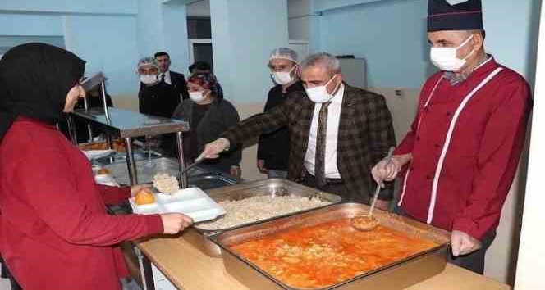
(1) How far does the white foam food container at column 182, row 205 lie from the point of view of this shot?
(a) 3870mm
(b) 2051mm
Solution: (b)
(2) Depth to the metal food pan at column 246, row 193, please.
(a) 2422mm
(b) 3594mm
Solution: (a)
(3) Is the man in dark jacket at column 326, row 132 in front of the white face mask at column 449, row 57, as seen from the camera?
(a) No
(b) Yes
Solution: (a)
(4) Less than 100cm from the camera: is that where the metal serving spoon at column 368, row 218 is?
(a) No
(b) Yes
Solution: (a)
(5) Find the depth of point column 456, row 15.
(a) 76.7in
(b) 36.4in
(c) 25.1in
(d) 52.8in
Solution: (a)
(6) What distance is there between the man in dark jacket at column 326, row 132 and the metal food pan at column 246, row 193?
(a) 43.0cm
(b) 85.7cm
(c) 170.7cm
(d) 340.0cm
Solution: (a)
